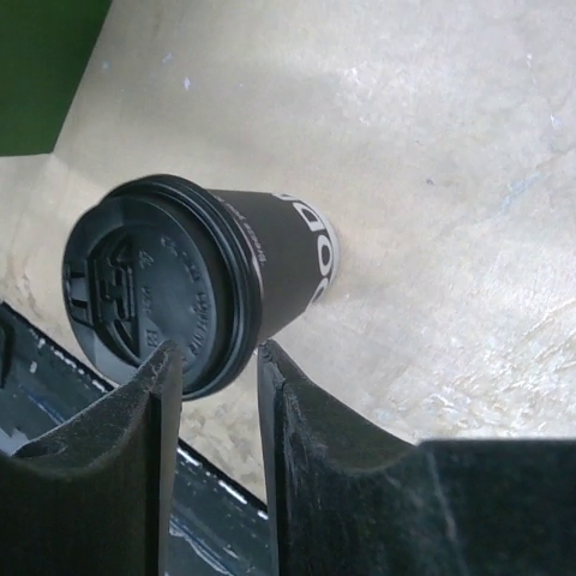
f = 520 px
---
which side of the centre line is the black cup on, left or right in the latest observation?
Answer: left
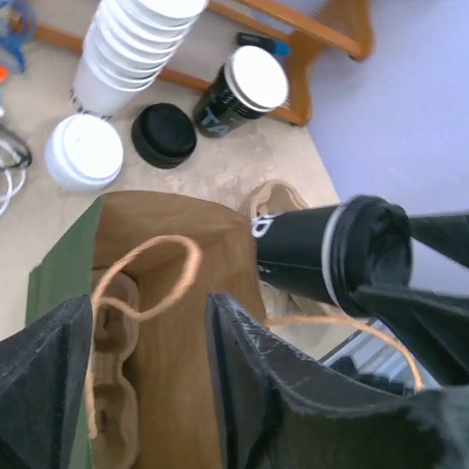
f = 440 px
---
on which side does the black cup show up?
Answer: right
